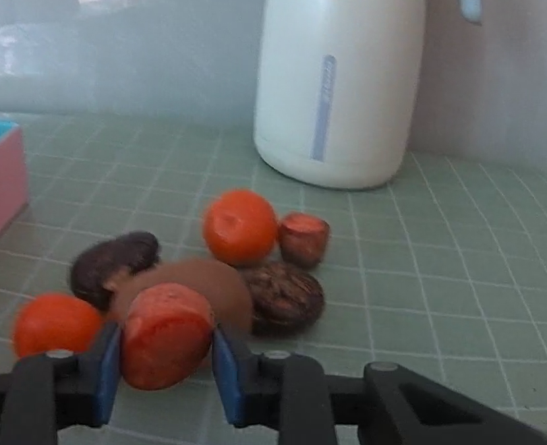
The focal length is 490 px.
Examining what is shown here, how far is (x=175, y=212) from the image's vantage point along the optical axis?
315mm

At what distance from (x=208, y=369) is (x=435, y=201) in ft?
0.789

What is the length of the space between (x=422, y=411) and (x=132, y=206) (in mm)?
262

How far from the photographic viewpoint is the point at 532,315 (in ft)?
0.863

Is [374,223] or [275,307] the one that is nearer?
[275,307]

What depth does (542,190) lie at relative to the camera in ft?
1.372

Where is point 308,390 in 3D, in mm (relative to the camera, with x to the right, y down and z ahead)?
(7, 29, 84)

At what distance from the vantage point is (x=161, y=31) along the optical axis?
0.442 m

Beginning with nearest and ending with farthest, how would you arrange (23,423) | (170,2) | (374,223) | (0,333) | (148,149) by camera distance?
(23,423), (0,333), (374,223), (148,149), (170,2)

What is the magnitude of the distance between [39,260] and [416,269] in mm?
220

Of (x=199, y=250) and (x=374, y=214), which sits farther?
(x=374, y=214)

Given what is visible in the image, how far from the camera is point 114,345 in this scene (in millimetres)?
111

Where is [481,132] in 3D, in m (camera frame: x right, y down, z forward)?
(0.216, -0.089, 0.467)

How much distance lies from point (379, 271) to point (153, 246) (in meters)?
0.134

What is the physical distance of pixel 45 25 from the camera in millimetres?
440

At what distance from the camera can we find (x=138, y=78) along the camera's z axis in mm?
465

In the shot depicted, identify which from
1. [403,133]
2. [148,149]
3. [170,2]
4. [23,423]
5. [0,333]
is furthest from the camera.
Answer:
[170,2]

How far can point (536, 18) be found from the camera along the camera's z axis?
16.02 inches

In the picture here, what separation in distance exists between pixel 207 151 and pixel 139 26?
0.155 metres

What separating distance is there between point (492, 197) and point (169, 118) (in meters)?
0.318

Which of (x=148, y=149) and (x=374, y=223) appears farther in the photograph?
(x=148, y=149)

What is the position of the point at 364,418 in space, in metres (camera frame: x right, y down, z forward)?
(0.019, 0.037, 0.089)

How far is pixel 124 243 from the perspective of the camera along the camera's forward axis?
0.740 feet
